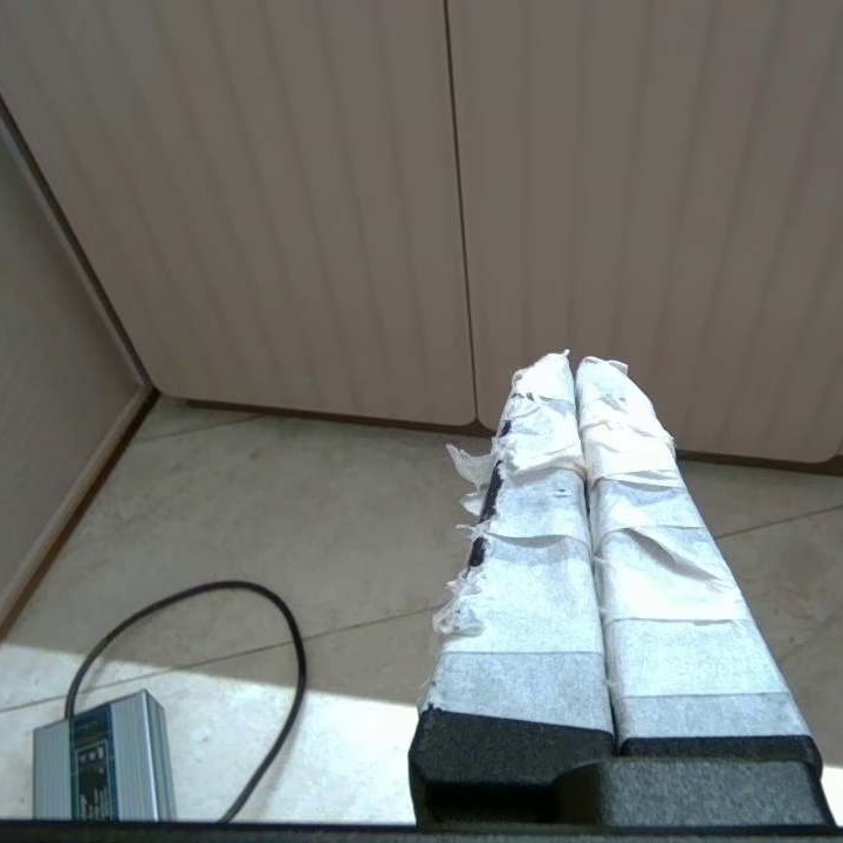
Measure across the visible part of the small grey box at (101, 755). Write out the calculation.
Actual span ~ 12.1 cm
Endpoints: (34, 755), (168, 755)
Span in pixels = 168 - 34 = 134 px
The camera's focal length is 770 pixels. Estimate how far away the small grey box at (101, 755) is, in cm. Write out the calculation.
Distance = focal length * actual span / span in pixels = 770 * 12.1 / 134 = 69.5 cm
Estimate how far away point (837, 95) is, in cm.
58.8
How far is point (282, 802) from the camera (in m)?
0.71
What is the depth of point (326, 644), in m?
0.82
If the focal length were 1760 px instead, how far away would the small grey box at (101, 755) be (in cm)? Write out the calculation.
Distance = focal length * actual span / span in pixels = 1760 * 12.1 / 134 = 158.9 cm
